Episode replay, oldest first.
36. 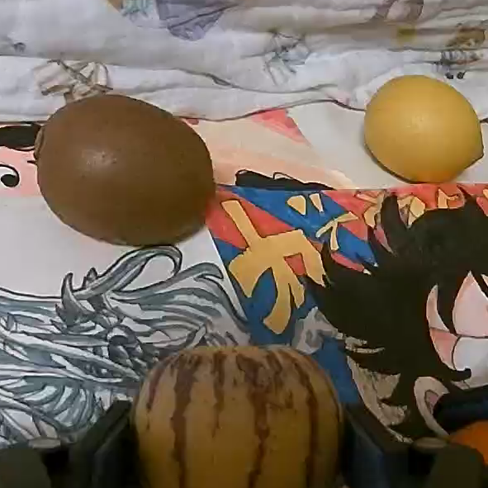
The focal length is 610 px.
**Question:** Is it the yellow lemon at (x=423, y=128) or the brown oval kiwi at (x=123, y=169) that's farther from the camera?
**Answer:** the yellow lemon

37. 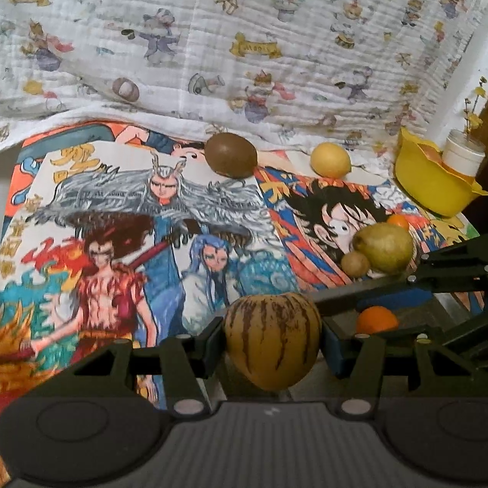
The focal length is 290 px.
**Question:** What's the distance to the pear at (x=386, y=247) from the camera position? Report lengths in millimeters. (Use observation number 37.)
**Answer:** around 272 mm

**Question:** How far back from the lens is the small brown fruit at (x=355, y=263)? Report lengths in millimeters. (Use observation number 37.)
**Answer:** around 271 mm

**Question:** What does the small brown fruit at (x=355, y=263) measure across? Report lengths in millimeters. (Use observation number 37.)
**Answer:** around 31 mm

